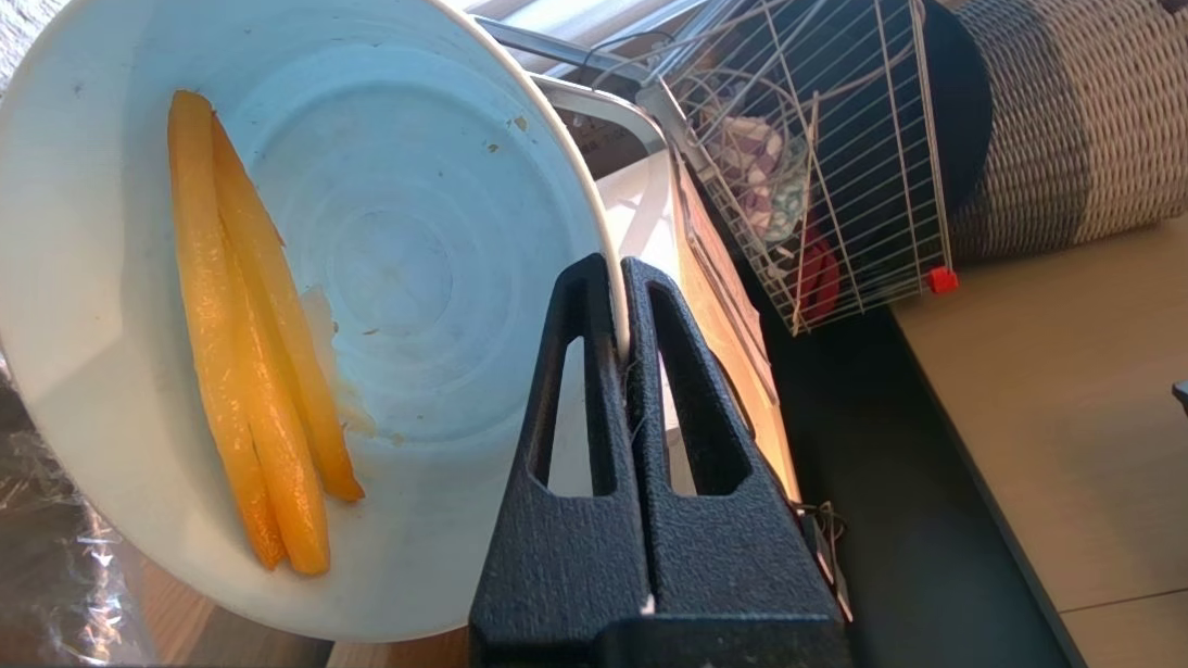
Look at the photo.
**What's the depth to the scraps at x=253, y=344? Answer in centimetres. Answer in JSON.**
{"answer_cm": 14.9}

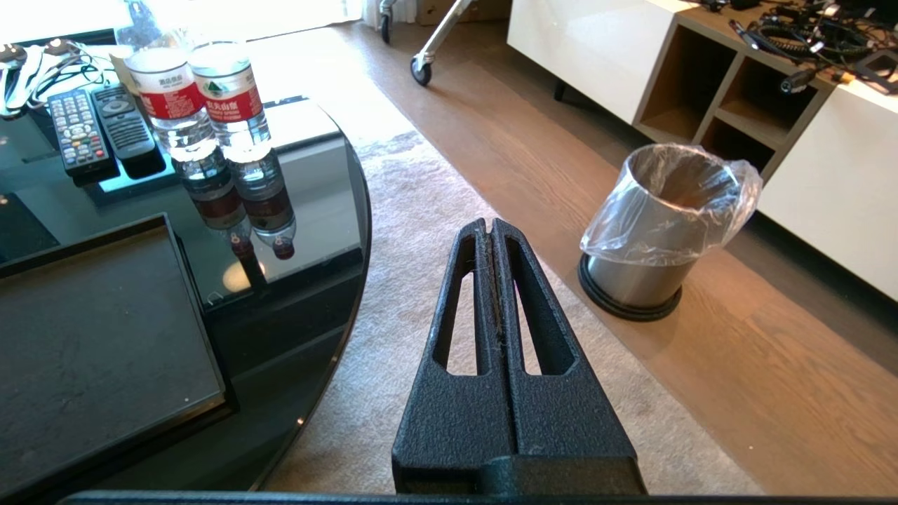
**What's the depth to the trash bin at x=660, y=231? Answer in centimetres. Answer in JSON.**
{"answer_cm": 77.9}

